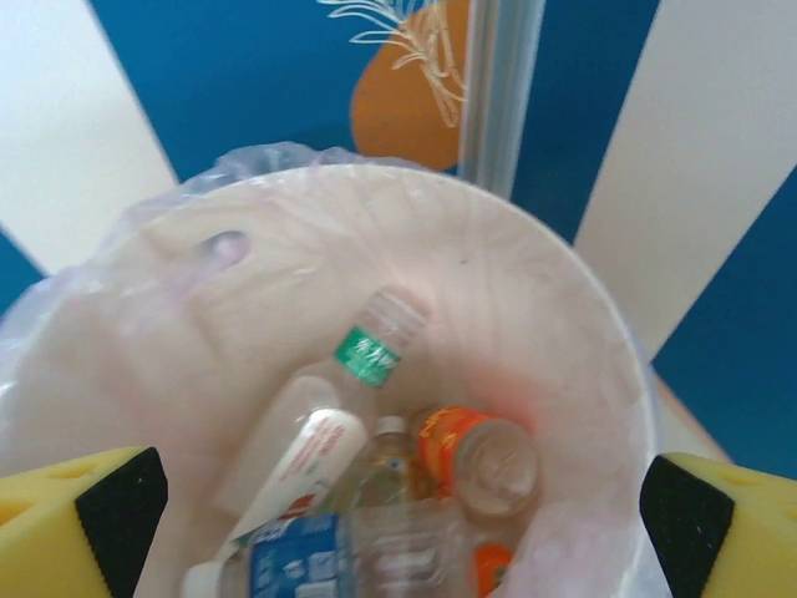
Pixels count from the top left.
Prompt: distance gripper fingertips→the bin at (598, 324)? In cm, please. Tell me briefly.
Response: The bin at (598, 324) is located 15.7 cm from the end effector's fingertips.

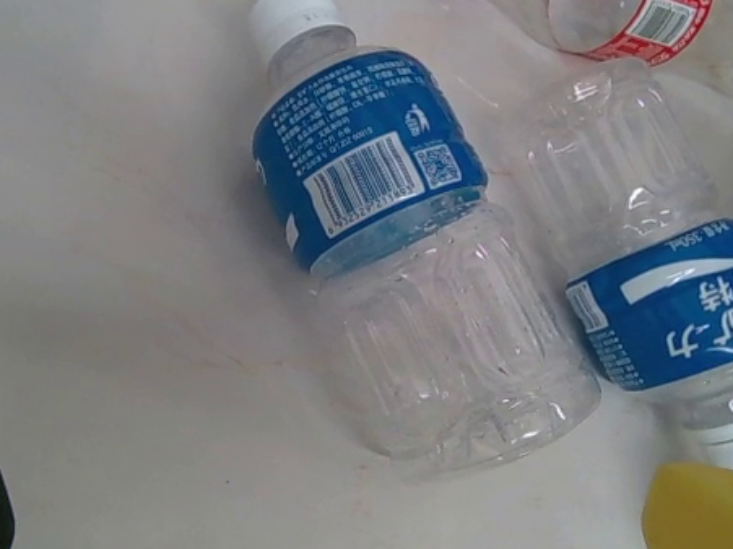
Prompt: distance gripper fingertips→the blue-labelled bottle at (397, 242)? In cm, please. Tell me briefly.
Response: The blue-labelled bottle at (397, 242) is located 9.6 cm from the end effector's fingertips.

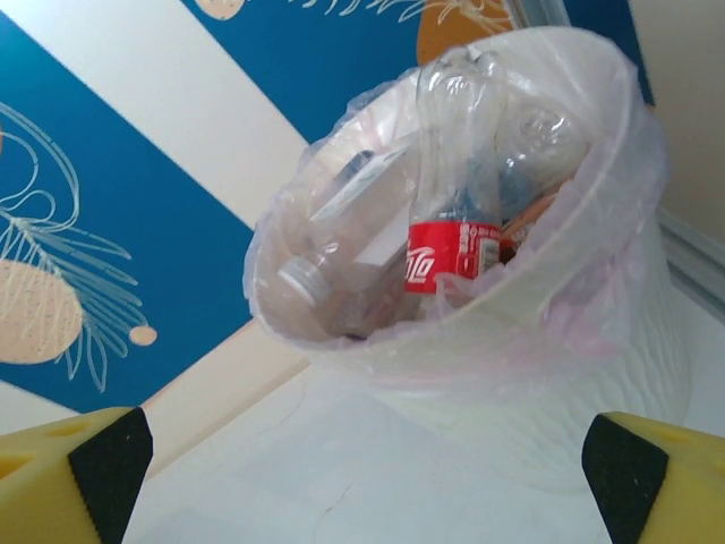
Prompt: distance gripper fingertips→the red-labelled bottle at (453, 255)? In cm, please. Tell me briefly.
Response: The red-labelled bottle at (453, 255) is located 18.6 cm from the end effector's fingertips.

